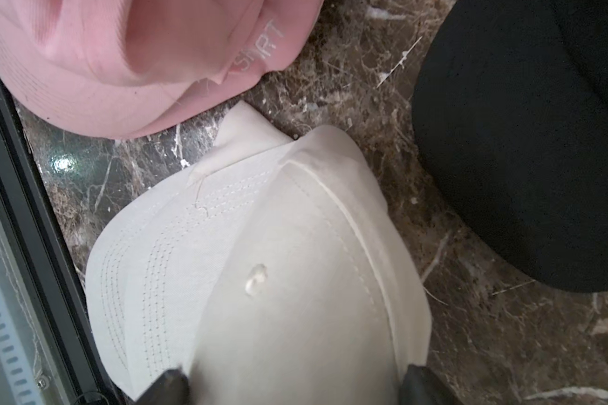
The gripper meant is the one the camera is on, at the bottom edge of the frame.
the brim seen at (x=587, y=204) depth value: 0.154 m
distance, fingertips to the top off-white cap seen at (x=251, y=274): 0.034 m
required lateral move for the brim seen at (x=587, y=204): right
